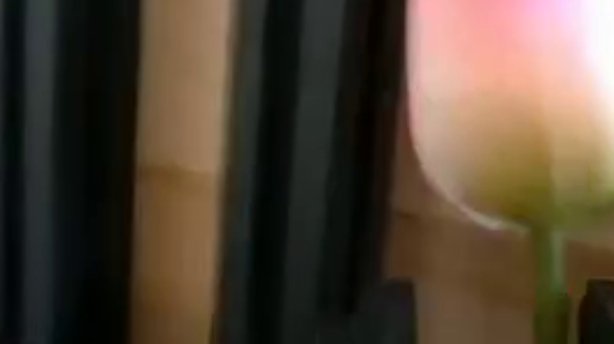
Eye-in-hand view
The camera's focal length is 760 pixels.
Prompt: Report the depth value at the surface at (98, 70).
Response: 14.0 cm

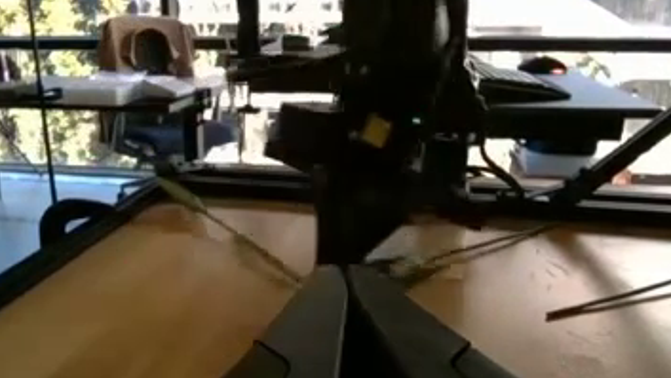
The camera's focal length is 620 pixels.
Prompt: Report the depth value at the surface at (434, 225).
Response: 73.0 cm

